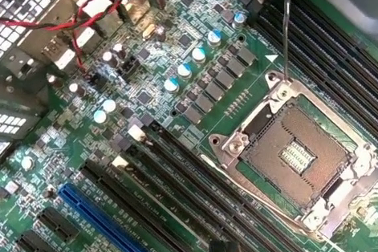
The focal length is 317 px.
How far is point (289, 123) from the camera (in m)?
0.21
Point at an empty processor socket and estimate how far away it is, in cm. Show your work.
Pixel: (296, 154)
Opposite edges: (265, 126), (329, 187)
Apparent size = sqrt((329 - 265)^2 + (187 - 126)^2) = 88 px
Physical size ≈ 5.8 cm
Distance from the camera = focal length * physical size / apparent size = 317 * 5.8 / 88 = 20.9 cm
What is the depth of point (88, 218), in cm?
19.7
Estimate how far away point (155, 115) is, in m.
0.21
